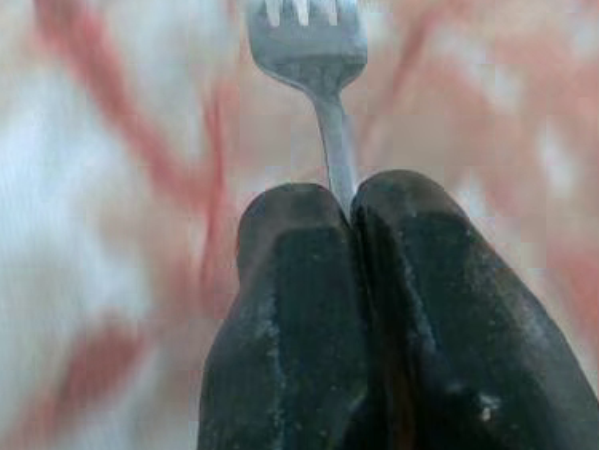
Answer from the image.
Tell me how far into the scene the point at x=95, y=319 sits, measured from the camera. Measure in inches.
About 5 inches from the camera.

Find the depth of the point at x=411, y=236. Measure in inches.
3 inches from the camera.

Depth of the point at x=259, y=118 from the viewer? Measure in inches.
The depth is 7 inches.

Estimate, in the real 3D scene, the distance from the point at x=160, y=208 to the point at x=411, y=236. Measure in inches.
Approximately 4 inches.

